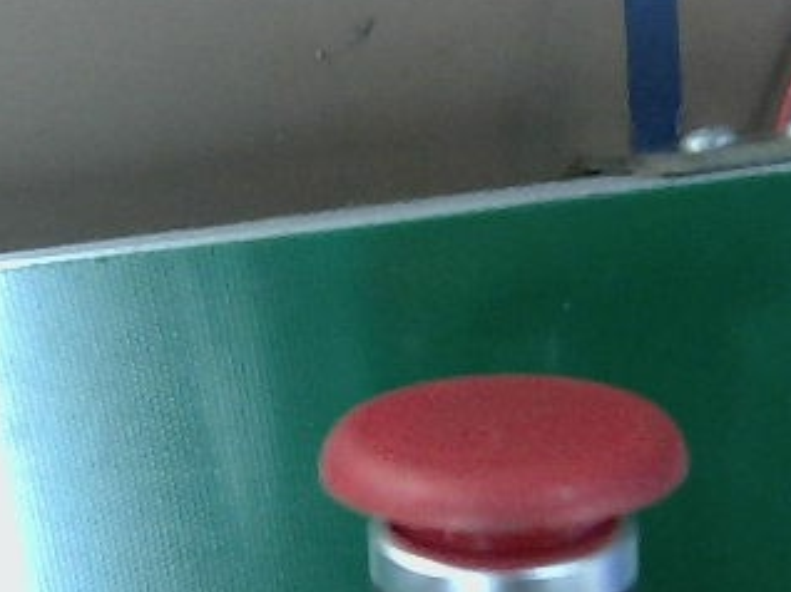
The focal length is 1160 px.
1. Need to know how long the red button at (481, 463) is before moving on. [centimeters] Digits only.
4.4
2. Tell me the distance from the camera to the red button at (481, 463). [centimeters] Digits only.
13.2
